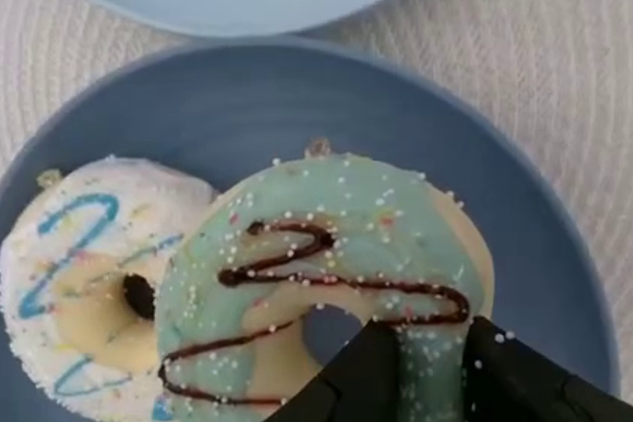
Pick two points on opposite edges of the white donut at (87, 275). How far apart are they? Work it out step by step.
True size ≈ 7.9 cm
Opposite edges: (77, 413), (118, 158)
Size in pixels = √((118 − 77)² + (413 − 158)²) = 258 px
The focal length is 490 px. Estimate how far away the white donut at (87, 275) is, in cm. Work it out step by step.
Depth = focal length × true size / size in pixels = 490 × 7.9 / 258 = 15.0 cm
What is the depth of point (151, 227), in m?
0.135
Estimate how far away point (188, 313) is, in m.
0.100
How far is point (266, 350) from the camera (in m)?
0.102
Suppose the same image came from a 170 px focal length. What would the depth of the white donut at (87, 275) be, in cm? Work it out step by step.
Depth = focal length × true size / size in pixels = 170 × 7.9 / 258 = 5.2 cm
